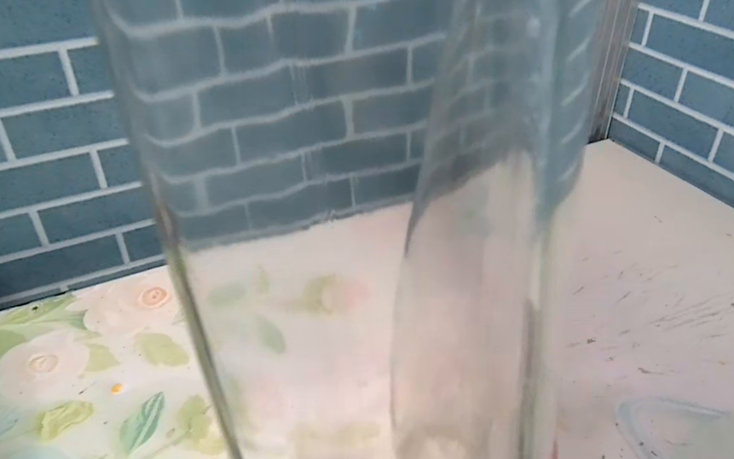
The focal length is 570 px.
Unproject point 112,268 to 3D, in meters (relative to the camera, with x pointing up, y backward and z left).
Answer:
(-0.038, -0.567, 0.253)

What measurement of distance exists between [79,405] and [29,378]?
0.05 m

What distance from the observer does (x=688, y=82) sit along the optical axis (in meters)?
0.67

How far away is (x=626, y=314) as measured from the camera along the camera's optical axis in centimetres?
47.8

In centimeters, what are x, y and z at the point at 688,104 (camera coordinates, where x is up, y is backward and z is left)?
(12.9, -67.8, -36.6)

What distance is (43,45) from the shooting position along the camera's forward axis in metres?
0.46

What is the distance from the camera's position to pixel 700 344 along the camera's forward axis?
0.45 metres

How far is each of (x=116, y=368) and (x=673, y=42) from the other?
664mm

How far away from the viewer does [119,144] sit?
0.52m

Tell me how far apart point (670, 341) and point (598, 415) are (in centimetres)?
10.6

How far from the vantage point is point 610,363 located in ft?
1.42

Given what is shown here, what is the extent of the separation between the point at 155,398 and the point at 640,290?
0.41m

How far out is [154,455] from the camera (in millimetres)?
361

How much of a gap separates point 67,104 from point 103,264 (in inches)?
5.90

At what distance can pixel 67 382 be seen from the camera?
16.17 inches

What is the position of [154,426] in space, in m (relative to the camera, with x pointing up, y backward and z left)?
(-0.126, -0.380, 0.145)

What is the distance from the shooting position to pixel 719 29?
2.065 feet

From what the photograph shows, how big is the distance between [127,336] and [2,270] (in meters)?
0.17
